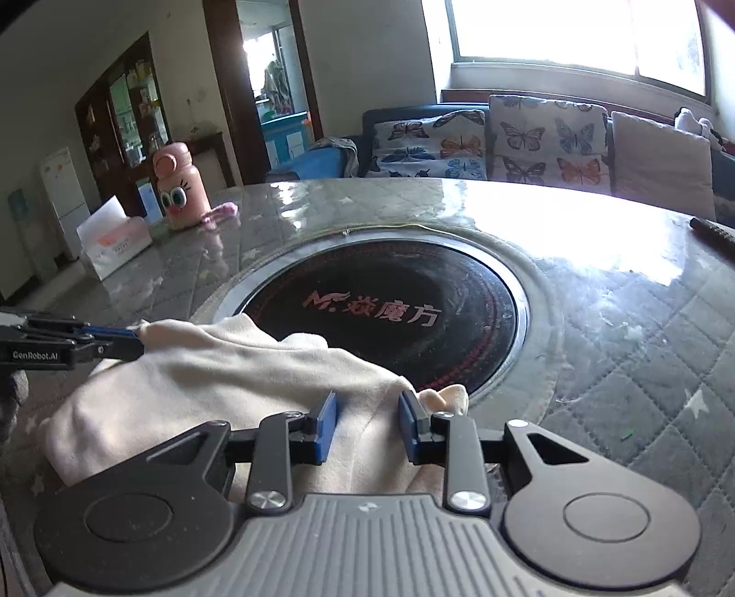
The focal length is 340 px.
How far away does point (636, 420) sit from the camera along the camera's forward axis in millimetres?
144

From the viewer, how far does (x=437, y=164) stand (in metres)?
1.501

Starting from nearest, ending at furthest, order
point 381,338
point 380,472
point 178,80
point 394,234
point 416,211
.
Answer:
point 380,472, point 381,338, point 394,234, point 416,211, point 178,80

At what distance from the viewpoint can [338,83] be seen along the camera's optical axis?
1775 mm

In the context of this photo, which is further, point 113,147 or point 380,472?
point 113,147

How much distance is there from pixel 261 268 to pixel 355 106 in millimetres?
1954

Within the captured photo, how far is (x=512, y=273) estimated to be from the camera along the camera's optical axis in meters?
0.279

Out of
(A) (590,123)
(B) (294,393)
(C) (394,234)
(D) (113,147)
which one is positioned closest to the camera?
(B) (294,393)

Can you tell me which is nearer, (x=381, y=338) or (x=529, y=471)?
(x=529, y=471)

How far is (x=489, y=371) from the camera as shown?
19.9 centimetres

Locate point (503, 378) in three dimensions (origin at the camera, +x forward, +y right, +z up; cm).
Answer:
(19.1, 8.1, -3.6)

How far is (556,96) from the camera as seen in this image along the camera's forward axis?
63.07 inches

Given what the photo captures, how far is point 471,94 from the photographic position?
1669 mm

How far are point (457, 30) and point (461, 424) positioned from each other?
111.96 inches

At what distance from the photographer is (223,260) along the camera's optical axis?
385 mm

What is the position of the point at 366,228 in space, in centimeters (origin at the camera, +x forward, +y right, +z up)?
(39.0, -0.1, 10.4)

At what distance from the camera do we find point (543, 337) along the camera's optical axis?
21.1 centimetres

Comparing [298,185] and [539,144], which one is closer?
[298,185]

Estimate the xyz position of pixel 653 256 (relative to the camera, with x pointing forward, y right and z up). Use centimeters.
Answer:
(26.6, 30.7, 6.6)

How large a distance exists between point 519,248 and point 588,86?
7.781 feet

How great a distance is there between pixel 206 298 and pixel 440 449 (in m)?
0.299

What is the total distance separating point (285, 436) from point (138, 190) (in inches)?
188.99

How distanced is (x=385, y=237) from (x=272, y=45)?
441.7cm
